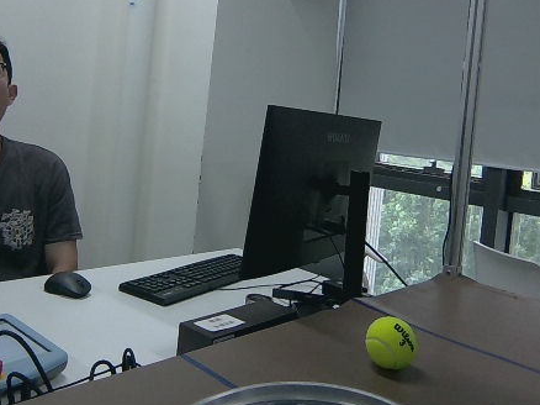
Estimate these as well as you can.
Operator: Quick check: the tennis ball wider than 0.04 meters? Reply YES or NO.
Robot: YES
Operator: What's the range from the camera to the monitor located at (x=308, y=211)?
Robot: about 1.159 meters
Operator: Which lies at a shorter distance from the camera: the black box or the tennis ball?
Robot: the tennis ball
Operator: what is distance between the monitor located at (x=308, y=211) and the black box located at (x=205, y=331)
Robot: about 0.337 meters
